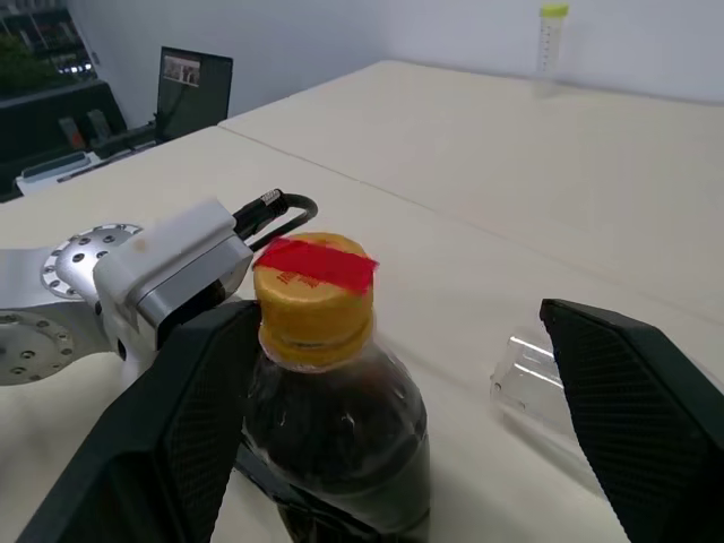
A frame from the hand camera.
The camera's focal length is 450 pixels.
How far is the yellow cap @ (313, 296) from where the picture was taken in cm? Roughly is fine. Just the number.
9
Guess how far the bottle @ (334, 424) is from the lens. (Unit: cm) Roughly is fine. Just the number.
11
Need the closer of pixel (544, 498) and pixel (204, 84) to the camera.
pixel (544, 498)
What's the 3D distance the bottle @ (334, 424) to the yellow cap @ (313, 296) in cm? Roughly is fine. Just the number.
4
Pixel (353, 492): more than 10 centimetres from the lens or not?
Yes.
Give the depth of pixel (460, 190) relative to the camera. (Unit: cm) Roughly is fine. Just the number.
44
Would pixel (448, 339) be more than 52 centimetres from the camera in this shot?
No.
